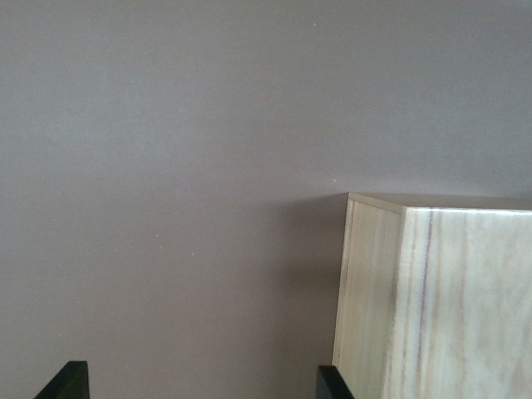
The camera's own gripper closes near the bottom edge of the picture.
How far should you strafe to line up with the block at <438, 349>, in centimetres? Digits only. Positive means right.

+25.6

Advance the TCP 12 cm along its approach direction: would it remain short of the block at <438, 349>?

Yes.

